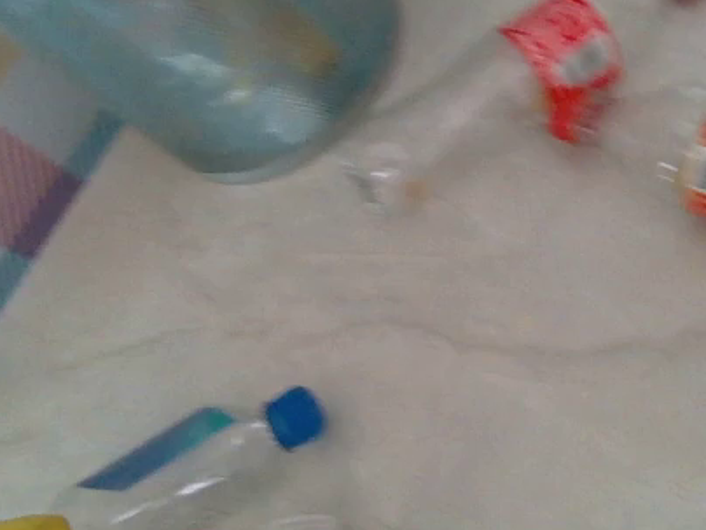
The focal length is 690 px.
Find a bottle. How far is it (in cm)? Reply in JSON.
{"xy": [163, 492], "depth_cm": 37.1}
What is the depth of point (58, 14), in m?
0.342
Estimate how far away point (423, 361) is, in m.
0.391
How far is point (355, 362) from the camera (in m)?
0.408
